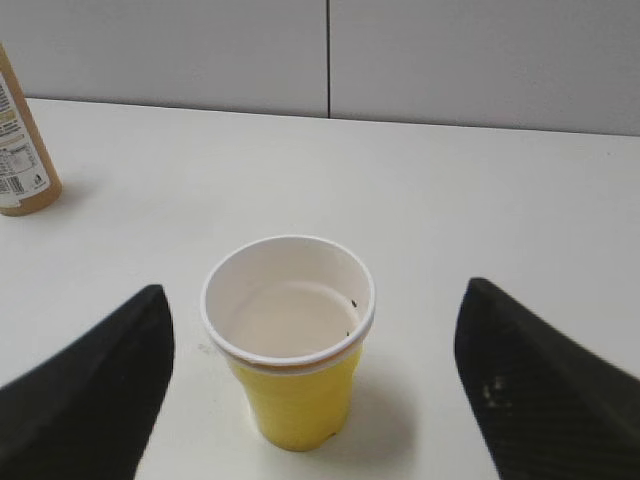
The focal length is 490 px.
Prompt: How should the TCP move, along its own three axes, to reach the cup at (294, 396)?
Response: left by 0.008m, down by 0.068m and forward by 0.046m

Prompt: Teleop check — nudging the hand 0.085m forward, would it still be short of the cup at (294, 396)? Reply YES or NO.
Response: NO

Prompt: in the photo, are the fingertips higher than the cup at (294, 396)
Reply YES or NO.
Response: YES

